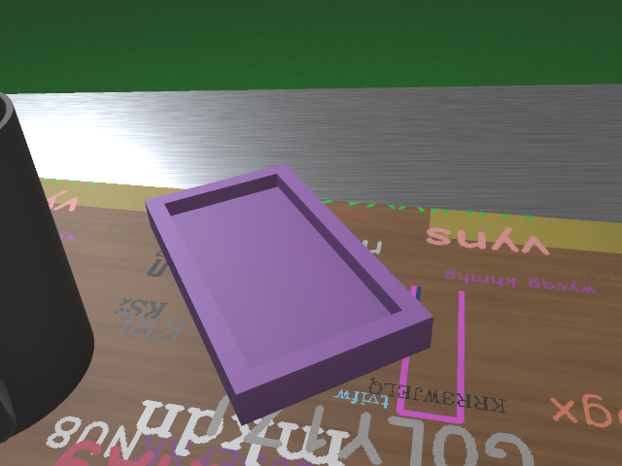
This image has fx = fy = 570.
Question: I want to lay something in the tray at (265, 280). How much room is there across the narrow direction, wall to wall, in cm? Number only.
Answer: 6.0

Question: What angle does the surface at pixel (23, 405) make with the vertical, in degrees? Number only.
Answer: 1

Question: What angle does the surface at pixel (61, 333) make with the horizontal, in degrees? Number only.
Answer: 90

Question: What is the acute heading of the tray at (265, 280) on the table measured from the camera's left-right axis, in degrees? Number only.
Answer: 64

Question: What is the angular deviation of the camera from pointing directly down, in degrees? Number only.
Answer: 55

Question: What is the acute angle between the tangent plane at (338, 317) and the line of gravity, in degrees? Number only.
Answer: 90

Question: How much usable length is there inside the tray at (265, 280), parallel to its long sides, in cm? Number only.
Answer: 12.1

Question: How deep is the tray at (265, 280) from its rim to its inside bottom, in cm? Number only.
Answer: 0.8

